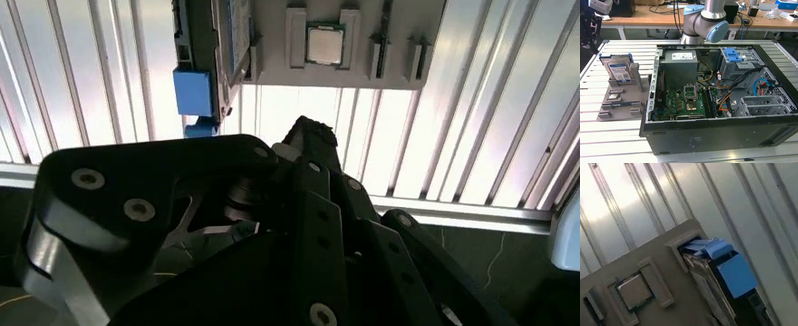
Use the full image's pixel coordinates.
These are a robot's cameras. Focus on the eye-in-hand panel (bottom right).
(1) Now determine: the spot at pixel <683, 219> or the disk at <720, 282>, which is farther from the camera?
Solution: The spot at pixel <683, 219>.
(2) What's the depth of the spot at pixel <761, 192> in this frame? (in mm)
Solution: 396 millimeters.
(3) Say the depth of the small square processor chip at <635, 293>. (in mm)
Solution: 355 millimeters.
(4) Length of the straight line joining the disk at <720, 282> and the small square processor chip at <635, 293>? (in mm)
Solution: 155 millimeters.
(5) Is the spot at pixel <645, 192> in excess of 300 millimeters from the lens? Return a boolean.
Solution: True
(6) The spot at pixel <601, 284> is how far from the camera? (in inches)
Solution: 13.9 inches.
